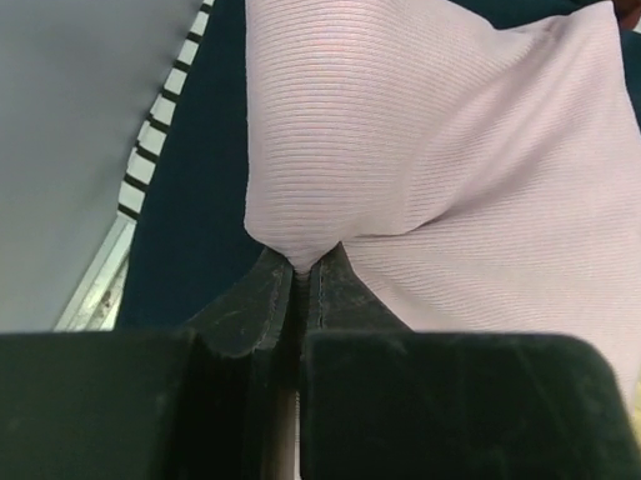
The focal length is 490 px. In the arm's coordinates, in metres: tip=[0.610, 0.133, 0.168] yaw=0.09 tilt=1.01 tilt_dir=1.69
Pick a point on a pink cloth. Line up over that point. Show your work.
Pink cloth: pixel (467, 153)
Where the gripper would land: (309, 241)
Offset right in the image ~ 0.053 m
Offset up in the image ~ 0.030 m
Image right, in the arm's axes = (cos(yaw), sin(yaw)) = (cos(0.09), sin(0.09)) = (0.996, 0.090)
Image up, in the arm's axes = (-sin(yaw), cos(yaw)) = (-0.090, 0.996)
Move = offset right * image right + offset up * image up = 0.053 * (0.996, 0.090) + 0.030 * (-0.090, 0.996) = (0.050, 0.035) m
Target = tip + move = (0.610, 0.133) + (0.050, 0.035) = (0.660, 0.168) m
Distance to move = sqrt(0.050**2 + 0.035**2) = 0.061 m
Lined up before the move (within 0.02 m)? 0.061 >= 0.02, so no
